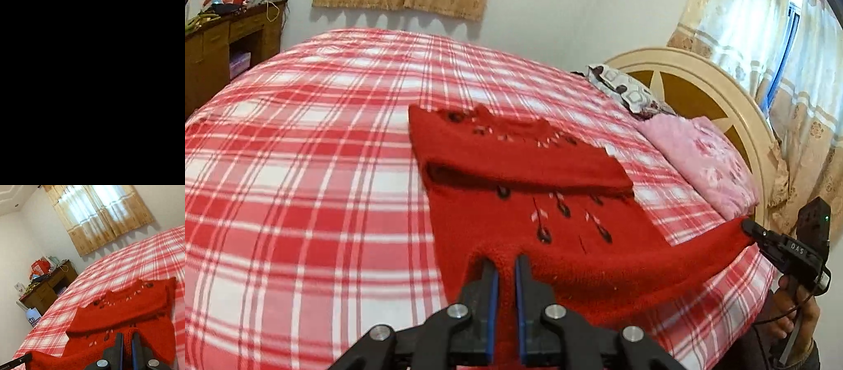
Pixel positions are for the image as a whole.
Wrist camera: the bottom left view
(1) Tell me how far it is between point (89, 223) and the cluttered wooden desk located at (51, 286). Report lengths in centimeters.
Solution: 125 centimetres
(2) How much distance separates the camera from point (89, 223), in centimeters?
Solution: 232 centimetres
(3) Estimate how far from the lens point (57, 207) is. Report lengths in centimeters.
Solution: 240 centimetres
